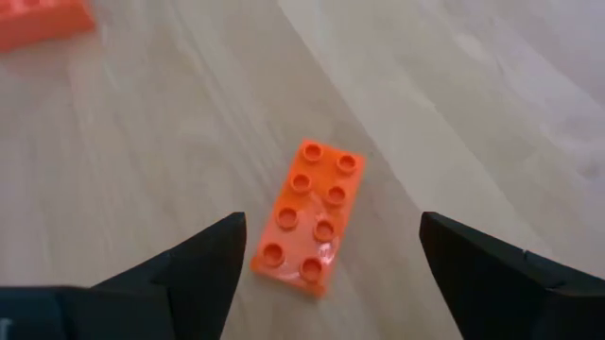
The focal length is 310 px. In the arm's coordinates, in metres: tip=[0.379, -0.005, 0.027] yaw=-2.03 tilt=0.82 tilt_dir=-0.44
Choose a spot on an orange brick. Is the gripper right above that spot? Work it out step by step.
Orange brick: pixel (308, 217)
Spot straight below the gripper: (330, 237)
Error right in the image ~ -0.009 m
Error up in the image ~ 0.009 m
Image right, in the arm's axes = (cos(yaw), sin(yaw)) = (cos(-2.03), sin(-2.03)) = (-0.443, -0.896)
Image up, in the arm's axes = (-sin(yaw), cos(yaw)) = (0.896, -0.443)
Move = error right * image right + error up * image up = -0.009 * (-0.443, -0.896) + 0.009 * (0.896, -0.443) = (0.012, 0.004) m
Goal = tip + move = (0.379, -0.005) + (0.012, 0.004) = (0.391, -0.001) m
Length of the move = sqrt(0.012**2 + 0.004**2) = 0.013 m
Lined up (within 0.02 m)? 0.013 < 0.02, so yes
